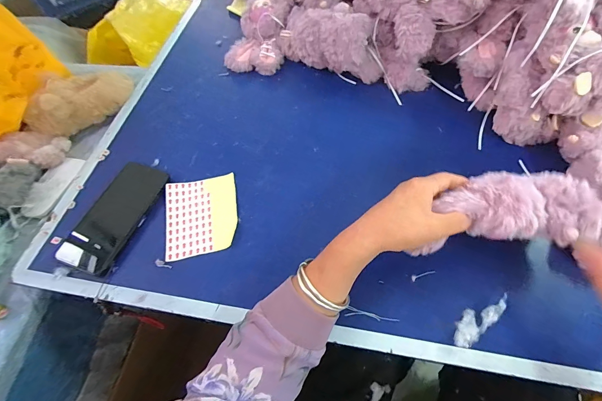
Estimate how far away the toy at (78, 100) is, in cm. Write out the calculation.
Edge pixels: (24, 111), (128, 99)
Real span ~ 18.1 cm
Span in pixels = sqrt((128 - 24)**2 + (111 - 99)**2) = 105 px
Focal length ~ 320 px
Depth = focal length * real span / span in pixels = 320 * 18.1 / 105 = 55.2 cm
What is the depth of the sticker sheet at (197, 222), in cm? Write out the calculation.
Edge pixels: (233, 173), (165, 261)
Real span ~ 16.0 cm
Span in pixels = sqrt((233 - 165)**2 + (261 - 173)**2) = 111 px
Depth = focal length * real span / span in pixels = 320 * 16.0 / 111 = 46.1 cm
